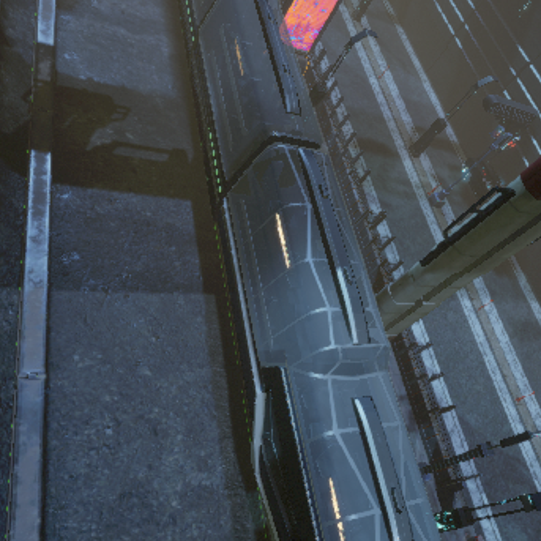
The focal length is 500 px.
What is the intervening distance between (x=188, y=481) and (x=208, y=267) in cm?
749

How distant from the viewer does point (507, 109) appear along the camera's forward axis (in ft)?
80.6

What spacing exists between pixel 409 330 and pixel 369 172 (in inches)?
311

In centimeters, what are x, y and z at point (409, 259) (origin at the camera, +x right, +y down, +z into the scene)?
(641, -55, 2268)

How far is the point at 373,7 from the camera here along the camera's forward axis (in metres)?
35.3

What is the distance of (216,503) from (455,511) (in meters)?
6.81

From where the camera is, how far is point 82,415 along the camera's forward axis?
1481cm

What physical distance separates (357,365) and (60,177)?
12.3 m

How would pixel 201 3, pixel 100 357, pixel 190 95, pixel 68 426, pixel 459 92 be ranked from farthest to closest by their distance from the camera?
pixel 459 92 → pixel 190 95 → pixel 201 3 → pixel 100 357 → pixel 68 426

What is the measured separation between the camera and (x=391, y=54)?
32.7 metres

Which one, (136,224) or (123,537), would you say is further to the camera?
(136,224)

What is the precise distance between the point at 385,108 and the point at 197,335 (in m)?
18.6

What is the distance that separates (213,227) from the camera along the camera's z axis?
20234 millimetres

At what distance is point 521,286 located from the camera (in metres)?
25.4

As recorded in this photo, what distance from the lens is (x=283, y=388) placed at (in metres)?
13.0

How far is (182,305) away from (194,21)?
1249 cm

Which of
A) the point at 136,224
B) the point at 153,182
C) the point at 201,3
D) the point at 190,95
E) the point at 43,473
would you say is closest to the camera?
the point at 43,473

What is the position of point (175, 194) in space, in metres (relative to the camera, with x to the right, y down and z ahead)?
(-3.69, -3.06, 20.29)

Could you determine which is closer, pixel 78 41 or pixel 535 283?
pixel 78 41

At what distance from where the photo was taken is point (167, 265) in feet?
60.6

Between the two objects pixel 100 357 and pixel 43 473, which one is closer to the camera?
pixel 43 473

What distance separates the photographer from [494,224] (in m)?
12.3

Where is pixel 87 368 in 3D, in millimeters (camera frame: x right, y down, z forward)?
(-5366, 2860, 15519)
